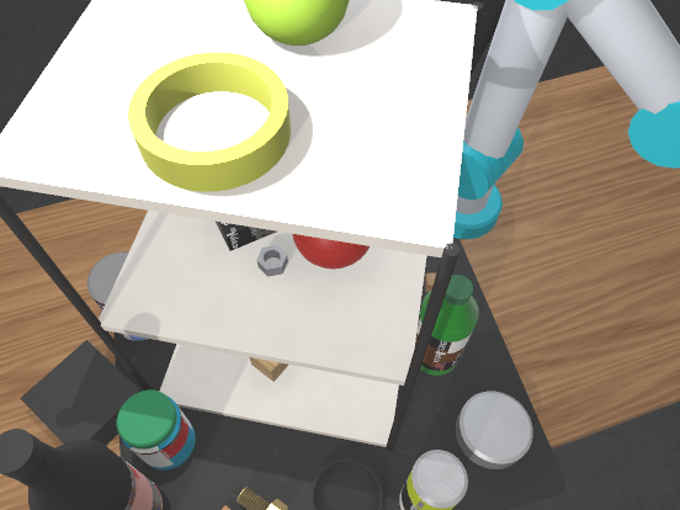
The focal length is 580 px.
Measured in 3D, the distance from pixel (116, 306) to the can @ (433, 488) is 13.5 inches.
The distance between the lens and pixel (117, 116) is 14.9 inches.
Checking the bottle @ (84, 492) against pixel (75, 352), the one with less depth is the bottle @ (84, 492).
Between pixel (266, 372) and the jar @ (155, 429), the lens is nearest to the jar @ (155, 429).
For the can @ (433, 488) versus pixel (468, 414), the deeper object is pixel (468, 414).
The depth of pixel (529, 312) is 31.3 inches.
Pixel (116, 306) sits 21.4 inches from the camera.
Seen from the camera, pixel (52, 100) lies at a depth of 15.2 inches.
